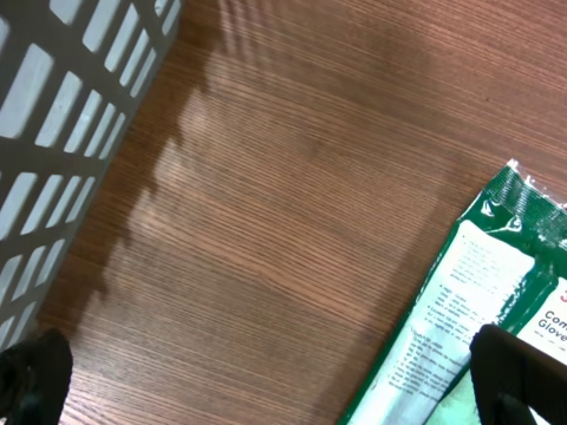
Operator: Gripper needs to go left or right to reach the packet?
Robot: right
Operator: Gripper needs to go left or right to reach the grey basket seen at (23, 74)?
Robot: left
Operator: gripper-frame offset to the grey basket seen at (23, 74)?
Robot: left 6.6cm, up 6.1cm and forward 3.7cm
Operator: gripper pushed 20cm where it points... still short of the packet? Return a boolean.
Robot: false
